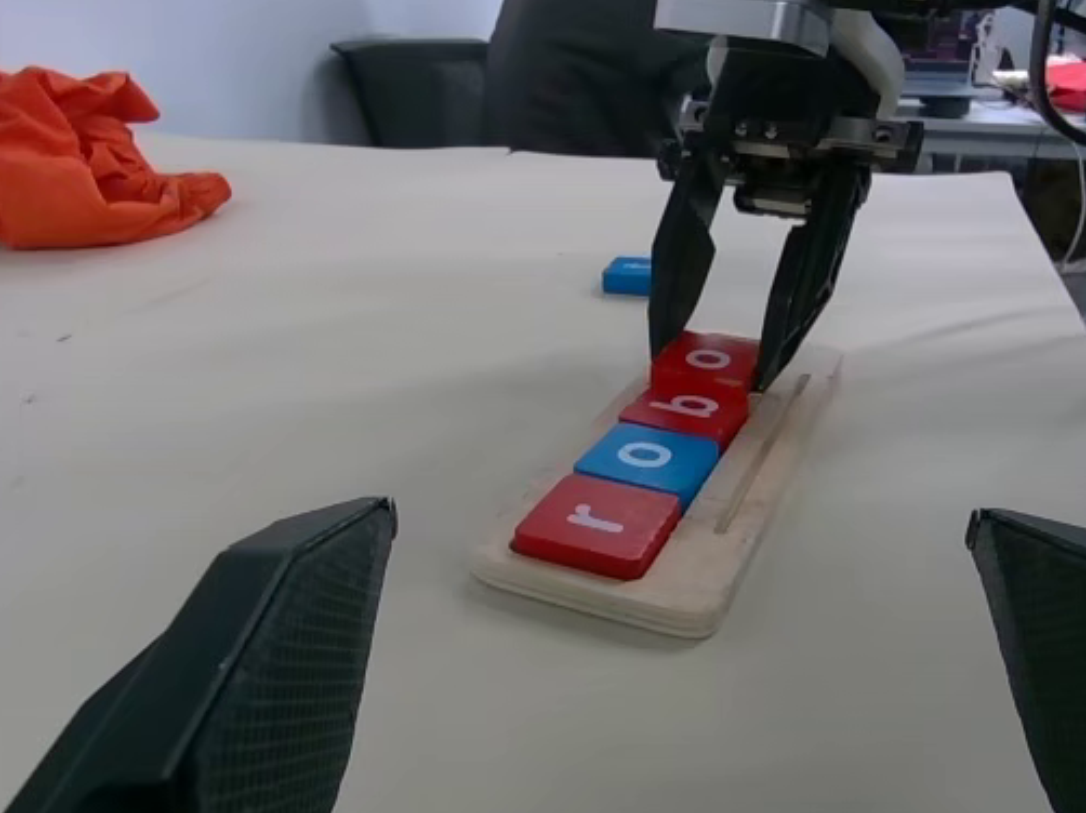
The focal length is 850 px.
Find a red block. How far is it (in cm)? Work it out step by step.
Location: (604, 528)
Endpoints: (533, 512), (664, 540)
Size in the image = sqrt((664 - 533)^2 + (540 - 512)^2) = 134 px
True size: about 3.3 cm
Distance = focal length * true size / size in the image = 850 * 3.3 / 134 = 20.9 cm
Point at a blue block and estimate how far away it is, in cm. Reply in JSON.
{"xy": [656, 459], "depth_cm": 22.8}
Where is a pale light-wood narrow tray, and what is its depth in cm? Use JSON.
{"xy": [680, 600], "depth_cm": 18.6}
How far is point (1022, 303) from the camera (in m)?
0.40
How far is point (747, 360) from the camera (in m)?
0.27
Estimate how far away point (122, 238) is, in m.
0.47
